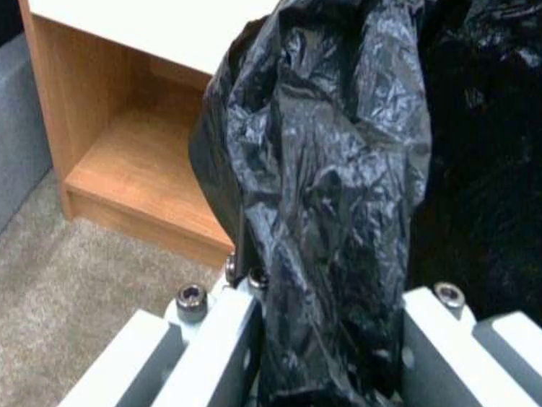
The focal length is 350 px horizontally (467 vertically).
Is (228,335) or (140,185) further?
(140,185)

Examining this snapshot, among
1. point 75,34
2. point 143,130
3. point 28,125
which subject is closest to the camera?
point 75,34

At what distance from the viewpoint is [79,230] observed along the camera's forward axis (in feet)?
1.950

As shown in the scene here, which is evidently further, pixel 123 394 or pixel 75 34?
pixel 75 34

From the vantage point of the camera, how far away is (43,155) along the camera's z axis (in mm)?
620

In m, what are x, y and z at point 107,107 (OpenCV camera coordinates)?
(-0.302, -0.133, 0.639)

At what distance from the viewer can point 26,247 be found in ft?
1.820

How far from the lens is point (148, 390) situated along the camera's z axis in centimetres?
8.2

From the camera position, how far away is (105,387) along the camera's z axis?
0.244ft

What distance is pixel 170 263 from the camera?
594mm

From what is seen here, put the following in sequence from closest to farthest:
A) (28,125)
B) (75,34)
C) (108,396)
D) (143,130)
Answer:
(108,396) → (75,34) → (28,125) → (143,130)

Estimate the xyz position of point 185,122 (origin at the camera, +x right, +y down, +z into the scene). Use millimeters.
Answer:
(-174, -124, 710)

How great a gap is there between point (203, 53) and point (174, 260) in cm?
30.0

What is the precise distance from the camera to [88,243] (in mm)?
583

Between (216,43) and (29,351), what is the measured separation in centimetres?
40.0

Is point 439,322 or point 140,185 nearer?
point 439,322

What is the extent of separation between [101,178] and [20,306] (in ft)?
0.599

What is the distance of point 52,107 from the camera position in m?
0.495

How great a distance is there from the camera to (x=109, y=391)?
0.073 m

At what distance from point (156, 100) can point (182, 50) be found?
366 millimetres

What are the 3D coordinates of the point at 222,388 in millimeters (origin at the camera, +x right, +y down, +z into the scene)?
(-11, 30, 78)

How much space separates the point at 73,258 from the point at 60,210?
9.1cm

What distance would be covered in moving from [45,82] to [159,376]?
50.2 centimetres
